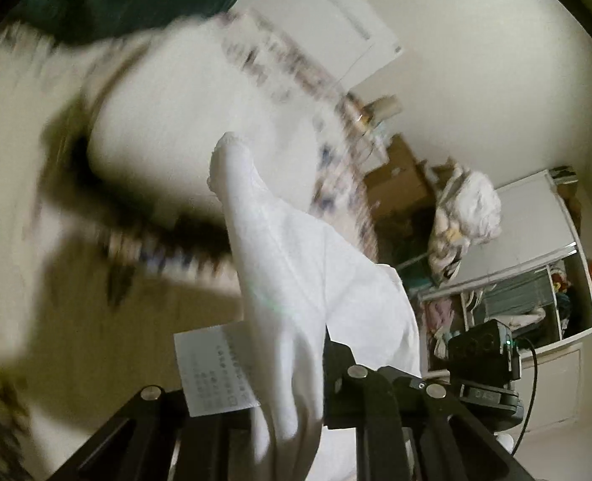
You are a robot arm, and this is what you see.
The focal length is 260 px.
Out of the spot at column 477, row 283 and the spot at column 435, row 232, which one is the farther away?
Answer: the spot at column 477, row 283
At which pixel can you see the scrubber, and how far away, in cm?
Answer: can't see any scrubber
Is a care label visible? Reply YES or NO.
Answer: YES
